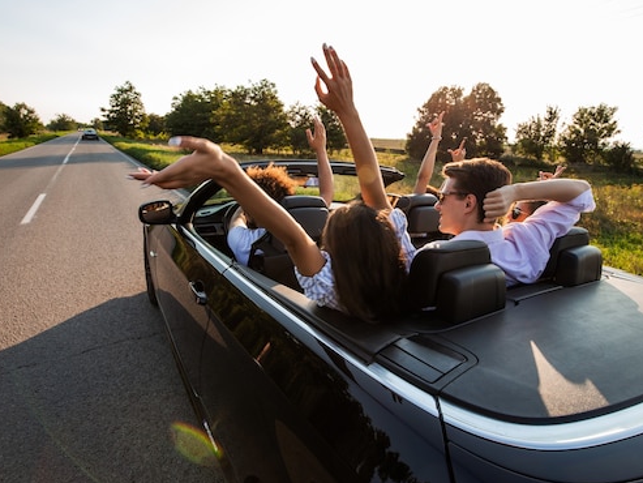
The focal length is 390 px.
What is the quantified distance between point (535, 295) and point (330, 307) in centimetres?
87

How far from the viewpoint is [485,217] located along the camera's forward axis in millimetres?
1870

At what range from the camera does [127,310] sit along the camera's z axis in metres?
3.95

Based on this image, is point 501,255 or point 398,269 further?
point 501,255

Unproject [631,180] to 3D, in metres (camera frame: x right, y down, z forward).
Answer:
(27.67, -5.41, 34.29)

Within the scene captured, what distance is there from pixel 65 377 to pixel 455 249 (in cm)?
296

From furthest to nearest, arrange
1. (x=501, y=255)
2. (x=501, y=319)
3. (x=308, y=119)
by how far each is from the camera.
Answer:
(x=308, y=119) → (x=501, y=255) → (x=501, y=319)

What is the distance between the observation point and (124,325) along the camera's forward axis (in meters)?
3.63

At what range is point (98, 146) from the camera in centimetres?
3877

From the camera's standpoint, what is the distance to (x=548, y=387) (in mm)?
994

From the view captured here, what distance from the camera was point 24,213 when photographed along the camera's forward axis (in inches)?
326

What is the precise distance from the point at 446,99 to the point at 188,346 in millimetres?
51660

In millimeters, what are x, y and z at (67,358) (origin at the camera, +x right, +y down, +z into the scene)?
(-2006, 920, 3132)

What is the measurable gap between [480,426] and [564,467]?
17 centimetres

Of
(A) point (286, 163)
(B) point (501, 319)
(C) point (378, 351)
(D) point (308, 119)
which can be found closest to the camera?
(C) point (378, 351)

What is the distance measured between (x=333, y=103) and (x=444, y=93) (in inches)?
2052

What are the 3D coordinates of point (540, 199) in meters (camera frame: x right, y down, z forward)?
(1.06, -0.21, 1.87)

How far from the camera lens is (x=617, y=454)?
0.81 meters

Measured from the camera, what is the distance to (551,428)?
87 centimetres

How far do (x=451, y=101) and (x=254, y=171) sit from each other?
50.5m

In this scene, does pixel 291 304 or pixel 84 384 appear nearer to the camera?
pixel 291 304

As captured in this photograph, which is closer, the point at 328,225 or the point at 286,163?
the point at 328,225

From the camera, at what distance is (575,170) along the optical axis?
4032 cm
